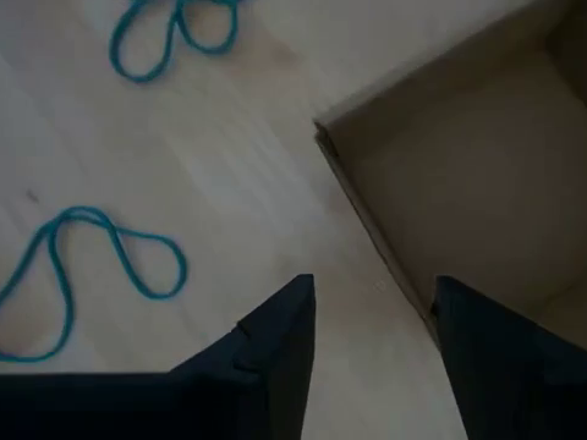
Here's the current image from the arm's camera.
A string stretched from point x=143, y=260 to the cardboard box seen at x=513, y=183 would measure 16.9 cm.
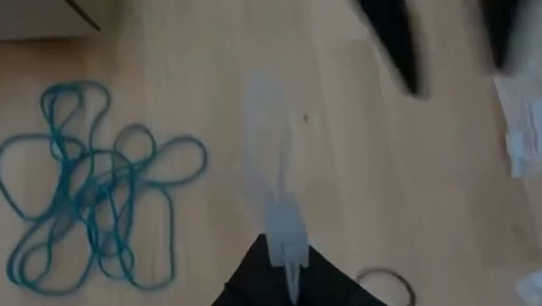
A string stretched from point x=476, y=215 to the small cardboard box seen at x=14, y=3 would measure 33.0 cm.
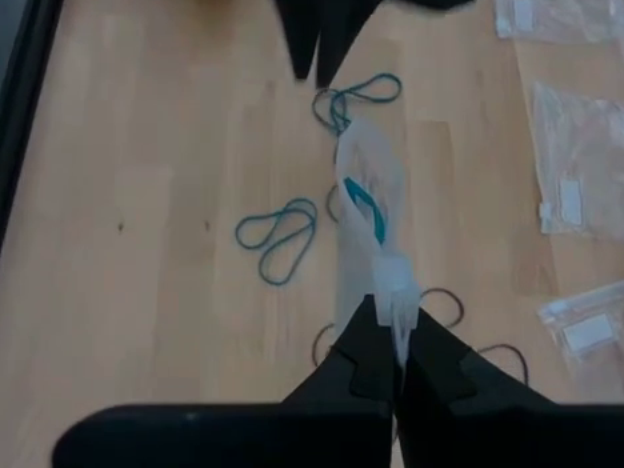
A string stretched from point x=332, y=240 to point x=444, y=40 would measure 25.9 cm.
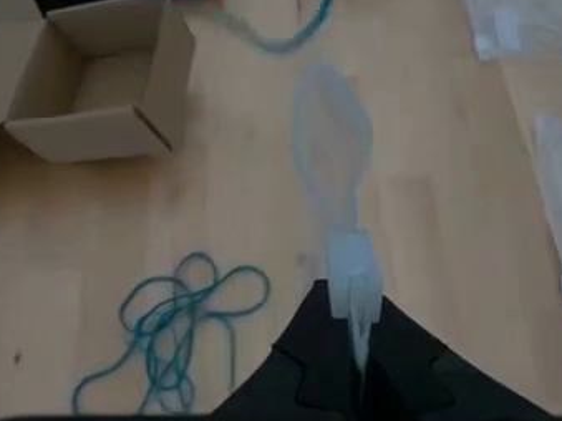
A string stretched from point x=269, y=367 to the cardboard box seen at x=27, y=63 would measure 38.8 cm.
